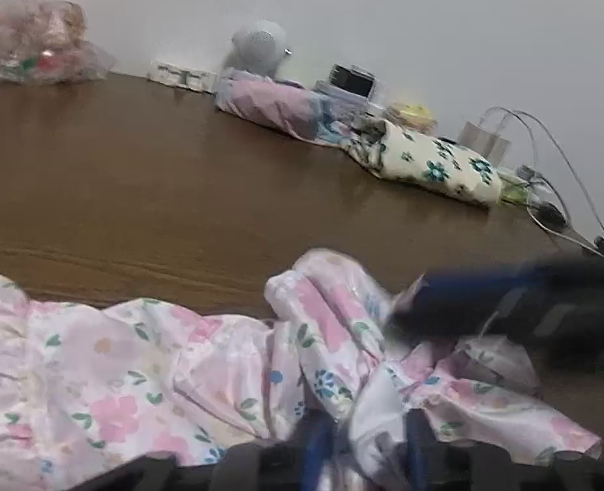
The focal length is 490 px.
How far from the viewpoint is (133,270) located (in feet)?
0.812

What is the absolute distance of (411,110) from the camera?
0.778 metres

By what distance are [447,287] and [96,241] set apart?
192 millimetres

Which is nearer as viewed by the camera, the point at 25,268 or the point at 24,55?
the point at 25,268

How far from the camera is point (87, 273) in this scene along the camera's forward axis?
23.4 centimetres

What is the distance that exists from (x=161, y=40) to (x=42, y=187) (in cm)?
48.2

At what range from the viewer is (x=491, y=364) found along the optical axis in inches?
6.61

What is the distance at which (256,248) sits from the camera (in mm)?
311

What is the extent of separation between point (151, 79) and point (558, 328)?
0.686 meters

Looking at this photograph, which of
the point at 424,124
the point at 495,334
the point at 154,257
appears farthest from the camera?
the point at 424,124

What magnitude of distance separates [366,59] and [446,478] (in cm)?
76.9

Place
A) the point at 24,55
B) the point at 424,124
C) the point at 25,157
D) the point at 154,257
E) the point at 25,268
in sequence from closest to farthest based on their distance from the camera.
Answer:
the point at 25,268 → the point at 154,257 → the point at 25,157 → the point at 24,55 → the point at 424,124

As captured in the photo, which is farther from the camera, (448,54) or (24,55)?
(448,54)

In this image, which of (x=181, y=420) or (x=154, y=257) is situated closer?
(x=181, y=420)

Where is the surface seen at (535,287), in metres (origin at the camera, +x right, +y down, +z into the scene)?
(0.083, 0.014, 0.160)

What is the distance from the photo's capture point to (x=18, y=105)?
1.413 ft

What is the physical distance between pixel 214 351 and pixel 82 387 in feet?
0.166

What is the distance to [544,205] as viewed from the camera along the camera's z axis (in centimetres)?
72.8

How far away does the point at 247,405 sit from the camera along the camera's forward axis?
15.8cm

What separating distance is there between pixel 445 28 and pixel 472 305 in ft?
2.394

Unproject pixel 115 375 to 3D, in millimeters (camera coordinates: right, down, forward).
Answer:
(-63, 41, 150)

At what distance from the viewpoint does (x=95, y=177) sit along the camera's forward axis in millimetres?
334

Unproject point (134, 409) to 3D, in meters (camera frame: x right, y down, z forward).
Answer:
(-0.055, 0.050, 0.142)
